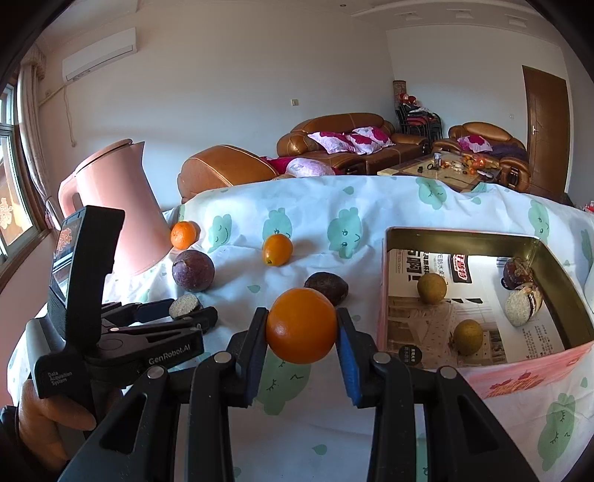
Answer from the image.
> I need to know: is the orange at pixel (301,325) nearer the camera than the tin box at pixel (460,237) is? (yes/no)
Yes.
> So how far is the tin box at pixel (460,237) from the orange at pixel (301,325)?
19.3 cm.
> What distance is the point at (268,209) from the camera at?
30.8 cm.
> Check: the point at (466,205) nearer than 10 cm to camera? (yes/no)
No.
